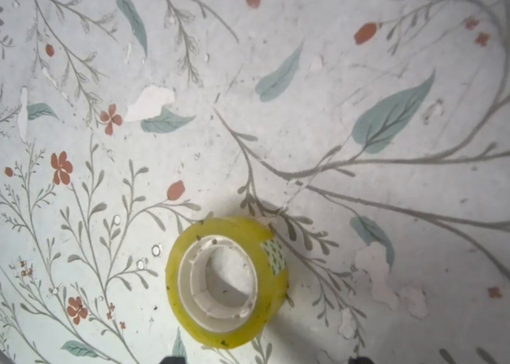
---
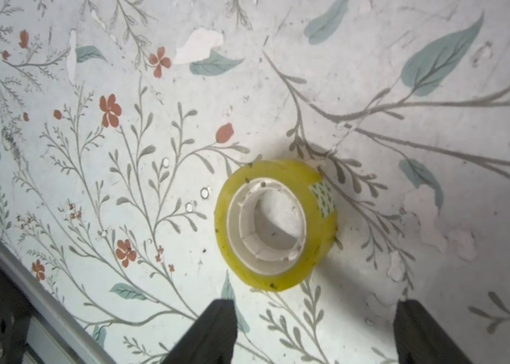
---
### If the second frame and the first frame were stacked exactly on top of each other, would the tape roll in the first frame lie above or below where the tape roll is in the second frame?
Below

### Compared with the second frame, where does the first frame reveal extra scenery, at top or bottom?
Top

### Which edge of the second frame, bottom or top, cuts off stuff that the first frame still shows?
Top

